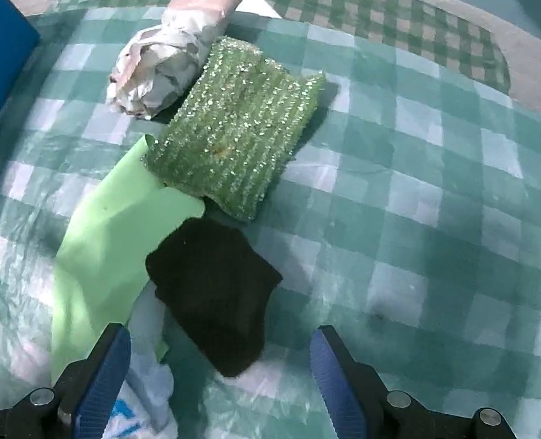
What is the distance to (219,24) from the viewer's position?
0.641 feet

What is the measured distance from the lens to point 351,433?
0.073 meters

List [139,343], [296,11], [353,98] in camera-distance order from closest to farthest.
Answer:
1. [139,343]
2. [353,98]
3. [296,11]

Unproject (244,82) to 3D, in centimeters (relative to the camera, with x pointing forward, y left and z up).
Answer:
(20.0, 1.4, 8.6)

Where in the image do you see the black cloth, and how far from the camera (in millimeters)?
(216, 290), 145 millimeters

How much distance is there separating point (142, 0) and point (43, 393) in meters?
0.906

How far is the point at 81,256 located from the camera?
18.4cm

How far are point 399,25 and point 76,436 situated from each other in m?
0.826

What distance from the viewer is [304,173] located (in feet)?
0.663

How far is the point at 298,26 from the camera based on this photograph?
0.232 metres

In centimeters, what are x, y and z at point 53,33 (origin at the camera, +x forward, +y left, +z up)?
(24.4, 19.9, 18.8)

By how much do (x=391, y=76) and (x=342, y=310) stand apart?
0.538 ft

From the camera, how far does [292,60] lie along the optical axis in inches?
8.81

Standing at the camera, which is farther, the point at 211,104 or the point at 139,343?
the point at 211,104

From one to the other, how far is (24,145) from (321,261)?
0.780 ft

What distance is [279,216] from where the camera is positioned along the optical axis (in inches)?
7.72

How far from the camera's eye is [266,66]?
20.8 cm

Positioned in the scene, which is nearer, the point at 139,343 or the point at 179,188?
the point at 139,343
